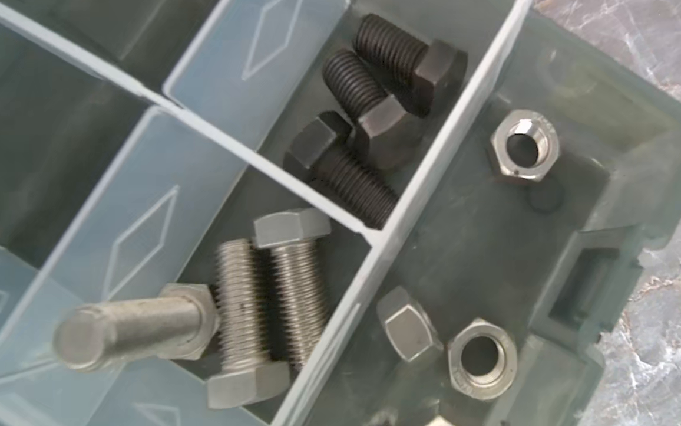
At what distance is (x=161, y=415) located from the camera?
12.9 centimetres

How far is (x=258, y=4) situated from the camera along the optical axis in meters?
0.119

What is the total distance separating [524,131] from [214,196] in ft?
0.370

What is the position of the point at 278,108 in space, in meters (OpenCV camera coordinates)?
(-0.021, -0.036, 0.157)

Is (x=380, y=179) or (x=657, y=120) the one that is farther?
(x=380, y=179)

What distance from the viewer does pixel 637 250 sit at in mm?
92

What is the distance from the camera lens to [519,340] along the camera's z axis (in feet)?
0.445

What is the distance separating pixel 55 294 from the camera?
0.114 m

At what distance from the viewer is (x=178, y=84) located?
0.111 metres

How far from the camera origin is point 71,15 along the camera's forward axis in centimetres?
15.1

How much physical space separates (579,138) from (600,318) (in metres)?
0.074

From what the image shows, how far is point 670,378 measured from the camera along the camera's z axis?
0.124m

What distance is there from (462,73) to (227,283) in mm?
105

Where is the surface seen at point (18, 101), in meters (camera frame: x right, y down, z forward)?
(-0.099, -0.033, 0.159)

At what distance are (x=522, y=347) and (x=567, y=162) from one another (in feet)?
0.227

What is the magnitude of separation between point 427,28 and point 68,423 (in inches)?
5.65

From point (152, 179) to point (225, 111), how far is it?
2.7 centimetres

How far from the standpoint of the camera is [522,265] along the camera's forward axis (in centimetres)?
13.8

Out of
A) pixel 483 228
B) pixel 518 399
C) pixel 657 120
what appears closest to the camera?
pixel 657 120

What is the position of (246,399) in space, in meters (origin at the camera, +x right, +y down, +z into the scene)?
(-0.026, 0.053, 0.130)

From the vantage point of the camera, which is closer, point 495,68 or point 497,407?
point 495,68

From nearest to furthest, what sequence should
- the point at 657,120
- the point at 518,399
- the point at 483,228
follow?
the point at 657,120 < the point at 518,399 < the point at 483,228

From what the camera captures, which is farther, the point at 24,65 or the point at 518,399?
the point at 24,65
